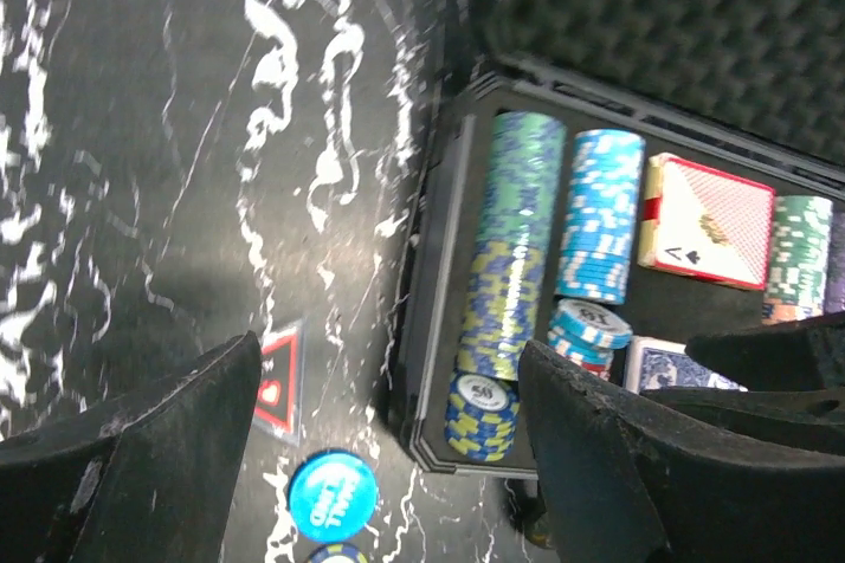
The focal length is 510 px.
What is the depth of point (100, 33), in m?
0.255
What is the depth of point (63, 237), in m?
0.250
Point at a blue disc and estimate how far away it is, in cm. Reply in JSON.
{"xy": [334, 485], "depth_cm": 28.6}
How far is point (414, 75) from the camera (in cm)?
30.7
